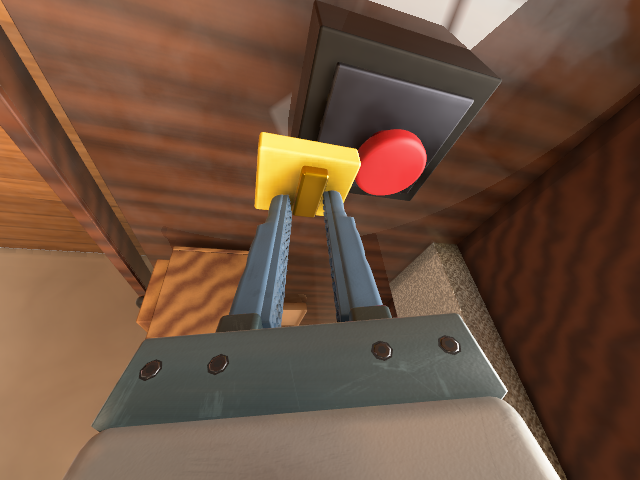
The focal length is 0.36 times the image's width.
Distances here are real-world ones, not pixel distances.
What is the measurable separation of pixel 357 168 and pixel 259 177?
0.06 m

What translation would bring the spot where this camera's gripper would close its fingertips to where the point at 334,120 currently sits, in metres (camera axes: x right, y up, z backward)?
(0.020, 0.069, -0.027)

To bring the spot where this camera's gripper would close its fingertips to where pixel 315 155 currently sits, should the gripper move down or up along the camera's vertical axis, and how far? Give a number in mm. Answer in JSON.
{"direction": "up", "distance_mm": 24}

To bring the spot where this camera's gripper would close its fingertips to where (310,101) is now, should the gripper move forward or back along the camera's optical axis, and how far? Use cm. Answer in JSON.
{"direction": "forward", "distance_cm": 1.9}

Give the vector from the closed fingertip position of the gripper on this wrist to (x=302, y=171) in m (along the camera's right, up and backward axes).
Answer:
(-0.001, 0.015, 0.025)

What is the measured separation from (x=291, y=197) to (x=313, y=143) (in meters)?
0.04

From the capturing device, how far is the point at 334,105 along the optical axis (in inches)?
7.23

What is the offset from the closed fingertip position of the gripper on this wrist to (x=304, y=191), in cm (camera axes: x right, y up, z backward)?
(-0.1, 0.6, 1.6)

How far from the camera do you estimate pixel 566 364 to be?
33.7 cm

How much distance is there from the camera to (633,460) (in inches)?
10.76

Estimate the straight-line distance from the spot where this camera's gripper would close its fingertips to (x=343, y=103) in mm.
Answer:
82

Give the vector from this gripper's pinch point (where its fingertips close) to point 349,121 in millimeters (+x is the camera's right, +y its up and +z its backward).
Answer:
(32, 69, -28)

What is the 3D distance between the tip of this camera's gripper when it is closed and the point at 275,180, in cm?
2.6

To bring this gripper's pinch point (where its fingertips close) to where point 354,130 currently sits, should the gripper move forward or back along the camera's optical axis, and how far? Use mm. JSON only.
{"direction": "forward", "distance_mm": 35}

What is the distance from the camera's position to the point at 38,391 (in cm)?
129.7

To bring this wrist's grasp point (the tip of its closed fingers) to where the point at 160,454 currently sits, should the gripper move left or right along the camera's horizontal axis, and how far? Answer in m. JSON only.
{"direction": "left", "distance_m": 0.018}

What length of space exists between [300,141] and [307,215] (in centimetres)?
4.7

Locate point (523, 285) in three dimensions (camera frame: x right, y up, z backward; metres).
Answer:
(0.324, -0.072, -0.399)

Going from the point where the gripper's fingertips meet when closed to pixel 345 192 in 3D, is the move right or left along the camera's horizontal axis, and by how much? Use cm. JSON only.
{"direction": "right", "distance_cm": 2.5}

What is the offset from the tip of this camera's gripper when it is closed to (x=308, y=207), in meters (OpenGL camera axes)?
(0.001, -0.003, 0.004)
